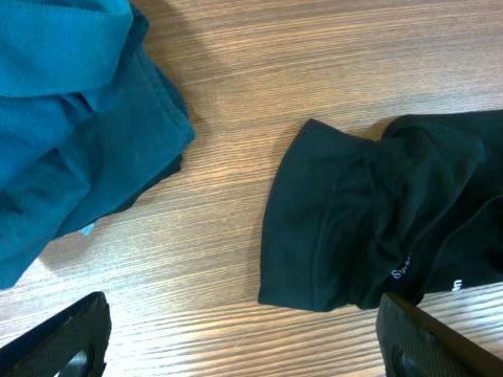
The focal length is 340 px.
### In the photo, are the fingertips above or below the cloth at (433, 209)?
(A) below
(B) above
A

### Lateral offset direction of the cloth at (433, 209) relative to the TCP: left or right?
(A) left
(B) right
B

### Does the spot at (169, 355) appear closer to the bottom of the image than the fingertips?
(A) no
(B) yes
B

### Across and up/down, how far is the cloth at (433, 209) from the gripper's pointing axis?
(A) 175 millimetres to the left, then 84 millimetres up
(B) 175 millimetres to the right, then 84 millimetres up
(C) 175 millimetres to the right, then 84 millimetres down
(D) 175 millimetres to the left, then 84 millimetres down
C

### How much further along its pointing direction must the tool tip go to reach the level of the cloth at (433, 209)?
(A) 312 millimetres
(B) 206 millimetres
B

